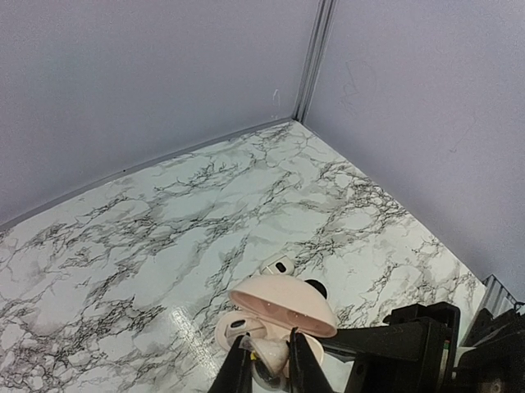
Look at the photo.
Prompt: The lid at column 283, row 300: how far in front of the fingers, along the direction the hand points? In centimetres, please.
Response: Roughly 1.8 centimetres.

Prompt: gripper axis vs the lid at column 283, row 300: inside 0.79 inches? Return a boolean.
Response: true

